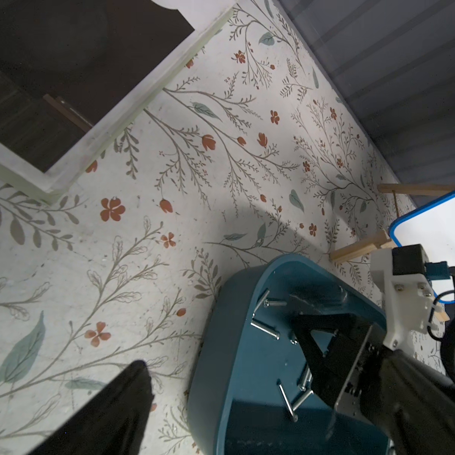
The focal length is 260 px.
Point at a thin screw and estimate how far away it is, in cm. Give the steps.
Position in the image: (291, 410)
Edges: (277, 380), (296, 421)
Apparent span = sqrt((296 - 277)^2 + (421 - 380)^2) = 45 px
Physical span: about 4.6 cm
Depth = focal length * physical span / apparent span = 260 * 4.6 / 45 = 26.6 cm
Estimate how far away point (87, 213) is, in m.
0.17
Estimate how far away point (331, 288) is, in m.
0.26
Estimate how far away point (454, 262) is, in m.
0.33
